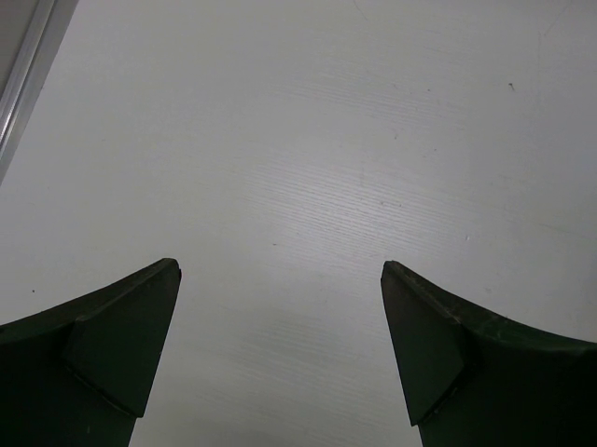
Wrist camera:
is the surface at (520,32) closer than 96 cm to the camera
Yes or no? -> Yes
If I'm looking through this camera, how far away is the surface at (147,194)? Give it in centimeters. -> ~38.1 cm
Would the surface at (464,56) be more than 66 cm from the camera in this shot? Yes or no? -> No
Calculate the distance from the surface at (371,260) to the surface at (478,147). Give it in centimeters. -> ~16.4 cm
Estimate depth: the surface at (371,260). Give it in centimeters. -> ~36.0 cm
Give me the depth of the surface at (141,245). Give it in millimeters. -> ~372 mm
